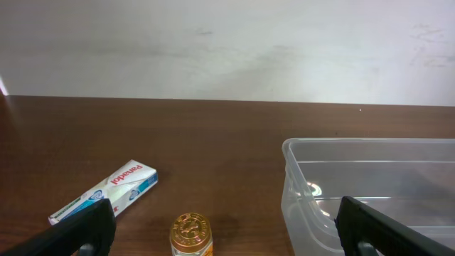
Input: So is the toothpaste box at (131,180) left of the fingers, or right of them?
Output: left
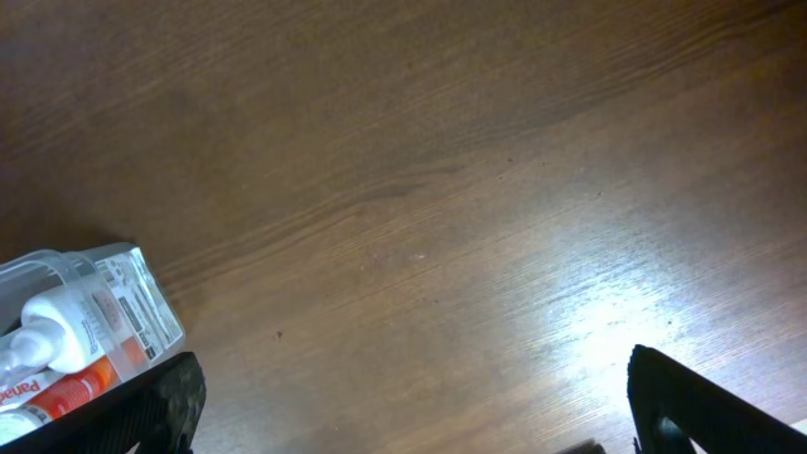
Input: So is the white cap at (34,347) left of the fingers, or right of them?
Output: left
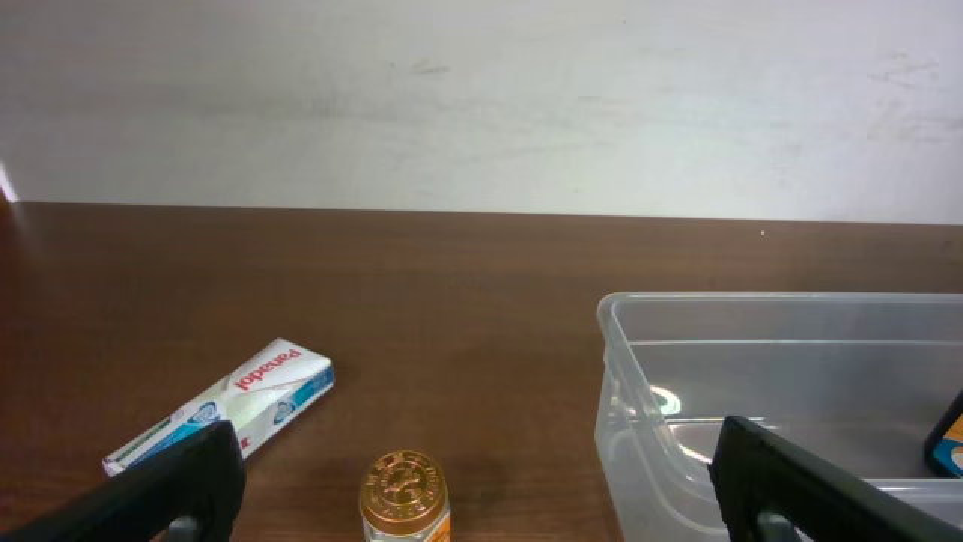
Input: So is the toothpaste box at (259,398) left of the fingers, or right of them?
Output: left
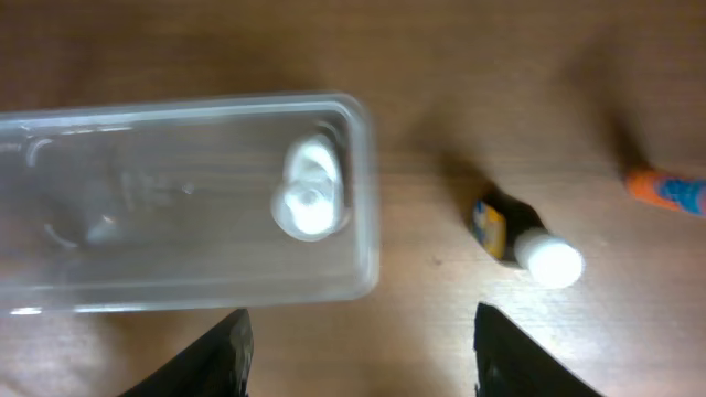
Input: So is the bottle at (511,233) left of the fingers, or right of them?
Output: right
